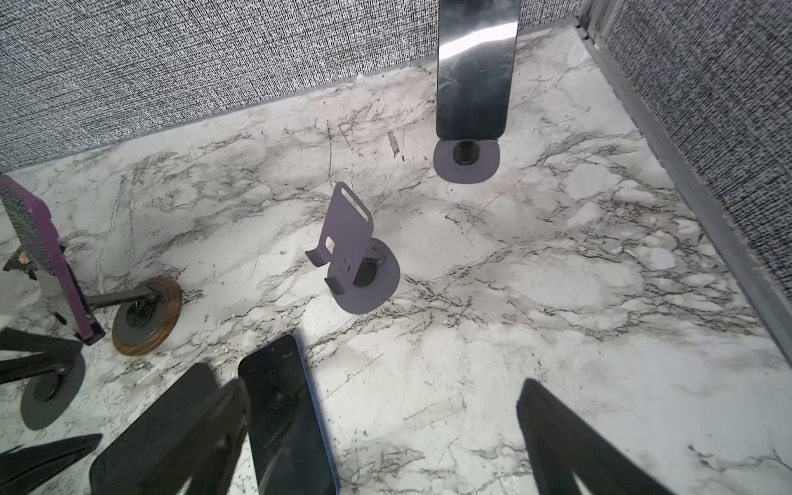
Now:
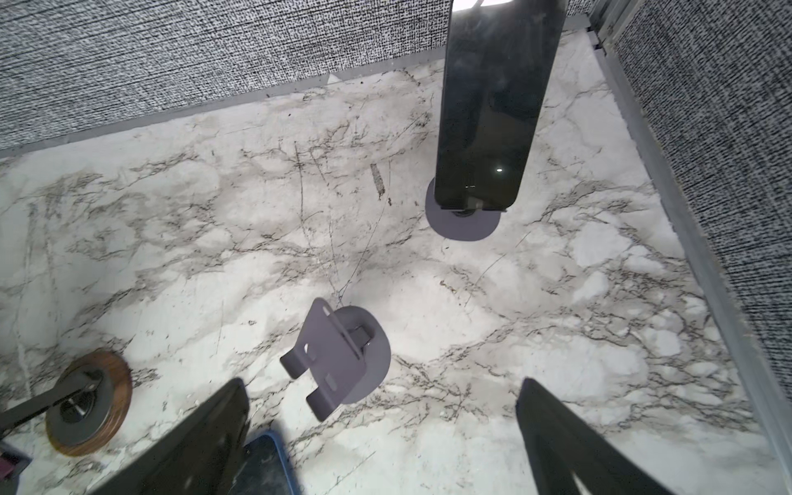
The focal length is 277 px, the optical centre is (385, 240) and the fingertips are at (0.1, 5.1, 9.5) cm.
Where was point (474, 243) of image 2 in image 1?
[475, 185]
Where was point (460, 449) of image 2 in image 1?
[461, 351]
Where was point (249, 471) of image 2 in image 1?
[271, 364]
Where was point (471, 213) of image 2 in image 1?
[472, 162]
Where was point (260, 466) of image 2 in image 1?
[281, 360]
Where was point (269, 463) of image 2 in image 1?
[289, 359]
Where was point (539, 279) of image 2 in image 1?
[535, 210]
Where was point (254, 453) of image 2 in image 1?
[277, 350]
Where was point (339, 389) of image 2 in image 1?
[351, 265]
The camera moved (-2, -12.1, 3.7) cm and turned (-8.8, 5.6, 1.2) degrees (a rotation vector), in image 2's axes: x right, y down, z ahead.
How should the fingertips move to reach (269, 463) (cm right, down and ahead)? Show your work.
In image 1: (289, 359)
Lens distortion: small
Corrected for the turn = (289, 359) rotated by (8.8, -5.6, -1.2) degrees = (266, 317)
Disparity in y = 317 − 463 = -146 px
Pixels from centre = 317 − 240 = 77 px
Depth = (focal length × move down − pixels from centre × move ahead) ÷ disparity = (277 × (-12.1) − 77 × 3.7) ÷ (-146) = (-3351.7 − 284.9) ÷ (-146) = -3636.6 ÷ (-146) = 24.9 cm
Right of the camera ≈ -10.5 cm
Down from the camera ≈ 18.8 cm
Offset = (right, down, depth) − fingertips = (-10.5, 18.8, 24.9) − (0.1, 5.1, 9.5) = (-10.6, 13.7, 15.4) cm
Would closing now pinch that exact spot? no
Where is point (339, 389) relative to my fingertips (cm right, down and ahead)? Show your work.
In image 1: (351, 265)
Lens distortion: small
Corrected for the turn = (351, 265) rotated by (8.8, -5.6, -1.2) degrees = (323, 223)
Disparity in y = 223 − 389 = -166 px
Pixels from centre = 223 − 240 = -17 px
Depth = (focal length × move down − pixels from centre × move ahead) ÷ disparity = (277 × (-12.1) − (-17) × 3.7) ÷ (-166) = (-3351.7 − (-62.9)) ÷ (-166) = -3288.8 ÷ (-166) = 19.8 cm
Right of the camera ≈ -3.3 cm
Down from the camera ≈ 9.9 cm
Offset = (right, down, depth) − fingertips = (-3.3, 9.9, 19.8) − (0.1, 5.1, 9.5) = (-3.4, 4.8, 10.3) cm
Would closing now pinch that exact spot? no
